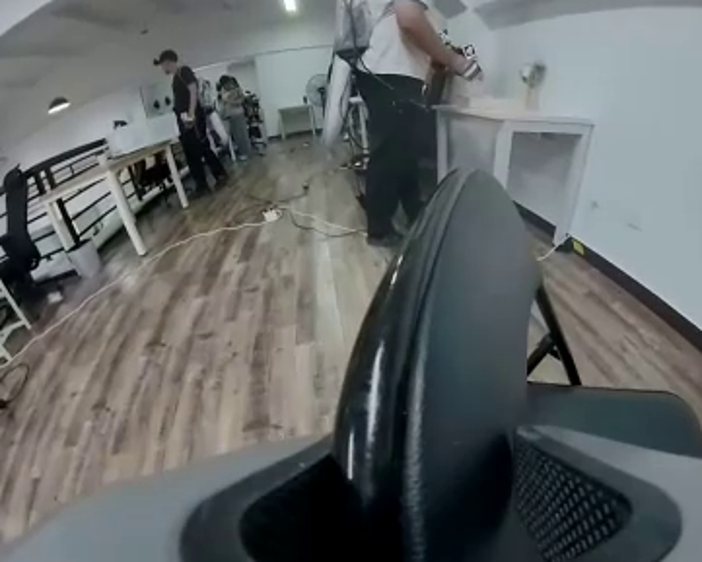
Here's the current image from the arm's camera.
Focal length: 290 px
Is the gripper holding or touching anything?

No object can clearly be seen being held or touched by the gripper.

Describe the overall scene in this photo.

This is an indoor room with a wood-look floor, pale walls and several tables. A few people are standing around the room, and cables run across the floor. Part of a dark and grey device fills the foreground.

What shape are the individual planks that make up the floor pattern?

Long, narrow rectangles

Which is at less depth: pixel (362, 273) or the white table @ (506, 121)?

The white table @ (506, 121)

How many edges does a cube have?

Twelve edges

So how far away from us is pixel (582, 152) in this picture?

1.16 m

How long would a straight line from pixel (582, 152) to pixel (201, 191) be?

4.25 m

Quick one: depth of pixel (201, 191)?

3.89 m

